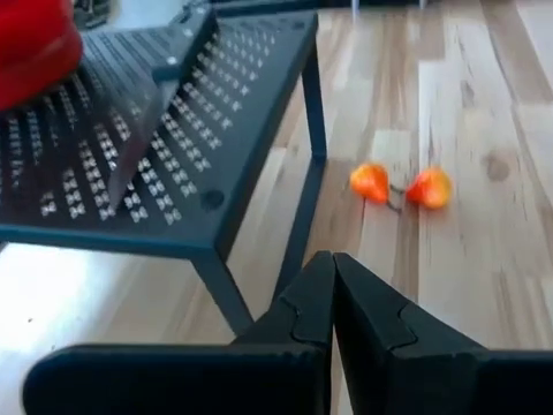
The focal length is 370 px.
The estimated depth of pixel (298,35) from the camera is 251 mm.
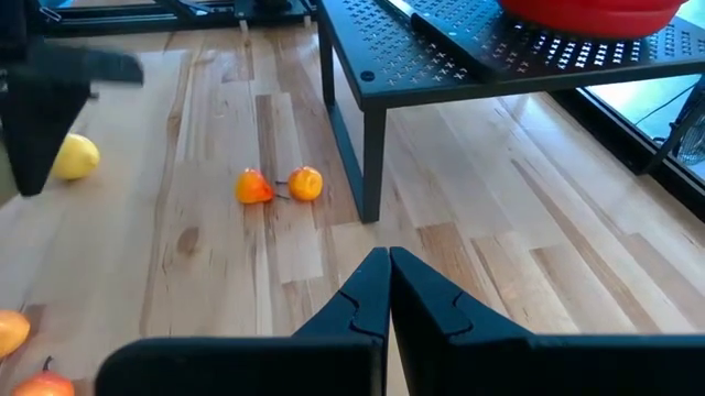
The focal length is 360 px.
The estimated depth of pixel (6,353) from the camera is 234 mm.
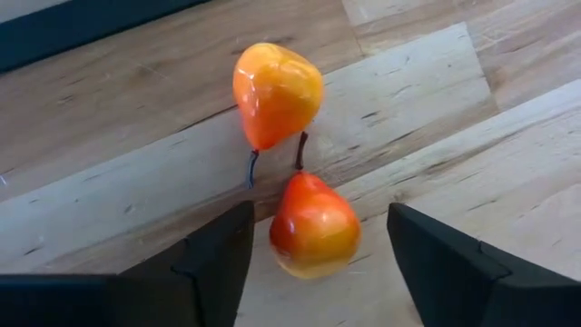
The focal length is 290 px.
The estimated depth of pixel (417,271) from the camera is 81 mm.
